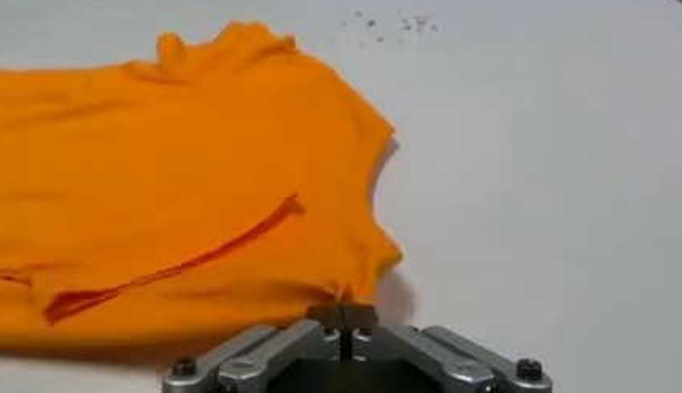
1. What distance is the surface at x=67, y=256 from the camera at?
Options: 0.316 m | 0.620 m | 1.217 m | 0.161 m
0.316 m
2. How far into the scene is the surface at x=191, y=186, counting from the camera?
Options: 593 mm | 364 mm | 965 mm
364 mm
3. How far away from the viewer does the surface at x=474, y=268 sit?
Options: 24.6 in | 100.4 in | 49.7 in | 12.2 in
12.2 in
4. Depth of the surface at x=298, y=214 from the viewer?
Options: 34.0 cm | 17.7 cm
34.0 cm
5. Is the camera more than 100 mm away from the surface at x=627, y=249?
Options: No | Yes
Yes
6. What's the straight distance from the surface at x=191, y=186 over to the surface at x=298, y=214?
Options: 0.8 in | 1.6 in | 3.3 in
3.3 in
